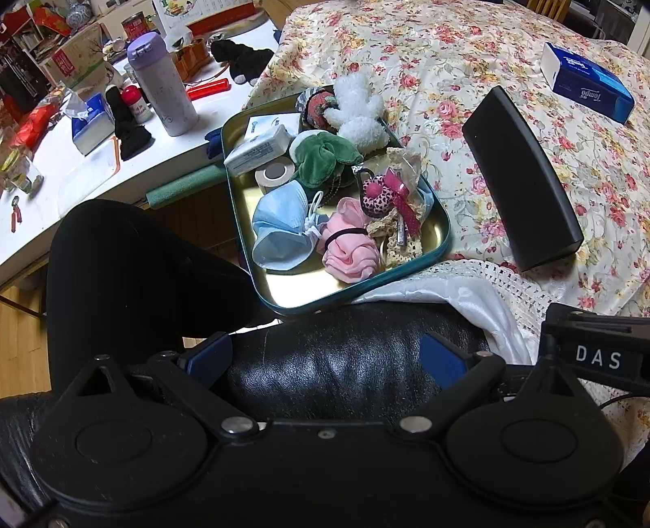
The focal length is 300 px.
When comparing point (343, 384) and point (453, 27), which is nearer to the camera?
point (343, 384)

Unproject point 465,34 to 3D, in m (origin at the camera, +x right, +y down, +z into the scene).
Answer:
(0.229, -0.386, 0.358)

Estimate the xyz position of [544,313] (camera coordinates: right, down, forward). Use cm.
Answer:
(18.6, 4.1, 21.2)

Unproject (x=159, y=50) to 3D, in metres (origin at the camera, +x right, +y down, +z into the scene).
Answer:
(-0.235, -0.301, 0.295)

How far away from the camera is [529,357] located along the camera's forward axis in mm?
208

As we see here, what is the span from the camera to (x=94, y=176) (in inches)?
16.29

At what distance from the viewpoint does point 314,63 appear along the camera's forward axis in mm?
424

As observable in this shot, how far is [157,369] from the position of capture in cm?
8.0

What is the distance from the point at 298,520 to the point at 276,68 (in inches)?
18.83

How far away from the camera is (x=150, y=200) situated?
0.443 metres

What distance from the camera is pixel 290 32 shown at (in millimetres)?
433

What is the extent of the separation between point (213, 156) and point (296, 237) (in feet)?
0.852

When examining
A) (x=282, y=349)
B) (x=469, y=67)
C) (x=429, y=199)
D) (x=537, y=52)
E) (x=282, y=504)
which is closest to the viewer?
(x=282, y=504)

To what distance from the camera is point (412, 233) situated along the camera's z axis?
0.273 meters

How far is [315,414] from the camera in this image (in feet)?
0.696

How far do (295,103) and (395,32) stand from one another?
0.229 m

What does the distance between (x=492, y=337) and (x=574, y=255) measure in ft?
0.404

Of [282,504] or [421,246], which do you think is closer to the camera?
[282,504]

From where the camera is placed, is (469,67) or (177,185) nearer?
(469,67)

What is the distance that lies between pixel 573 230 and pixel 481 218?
100mm

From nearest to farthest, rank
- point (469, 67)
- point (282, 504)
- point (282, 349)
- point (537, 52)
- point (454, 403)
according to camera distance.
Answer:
point (282, 504) → point (454, 403) → point (282, 349) → point (469, 67) → point (537, 52)

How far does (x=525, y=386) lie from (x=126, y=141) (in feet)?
1.955

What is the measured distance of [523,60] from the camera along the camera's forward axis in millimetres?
336
